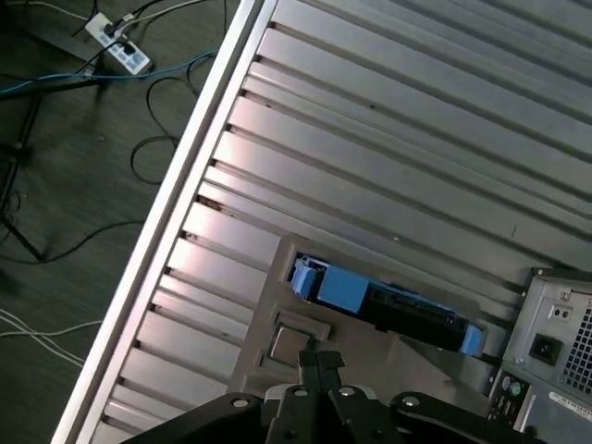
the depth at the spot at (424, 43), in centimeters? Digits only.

39.3

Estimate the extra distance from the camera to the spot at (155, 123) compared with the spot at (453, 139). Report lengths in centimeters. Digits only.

82.9

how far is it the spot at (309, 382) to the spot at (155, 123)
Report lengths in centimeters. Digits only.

124.8

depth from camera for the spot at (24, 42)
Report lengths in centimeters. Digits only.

117.5

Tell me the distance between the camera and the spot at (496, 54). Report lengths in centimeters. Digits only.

39.5

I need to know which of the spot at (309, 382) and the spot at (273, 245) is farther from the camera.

spot at (273, 245)

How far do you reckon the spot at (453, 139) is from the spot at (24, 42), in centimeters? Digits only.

139.9

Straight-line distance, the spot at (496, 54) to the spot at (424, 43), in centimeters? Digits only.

8.0

